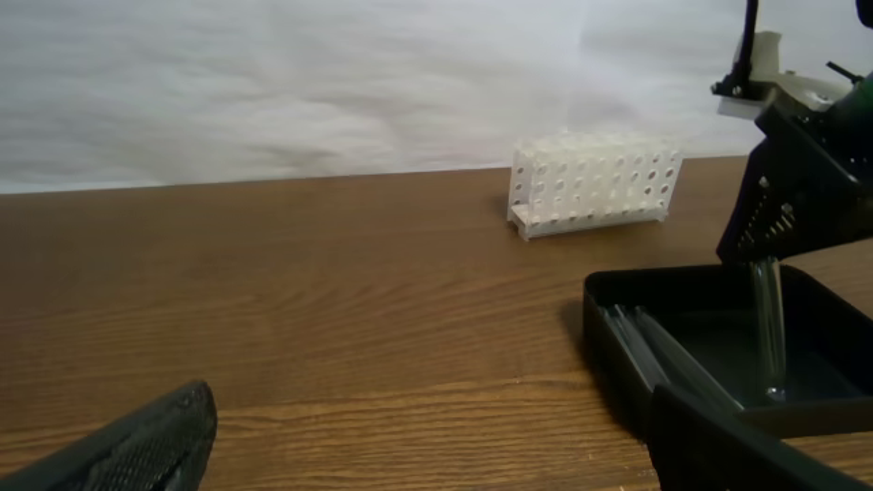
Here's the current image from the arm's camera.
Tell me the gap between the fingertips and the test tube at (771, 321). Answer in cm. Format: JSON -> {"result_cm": 30.4}
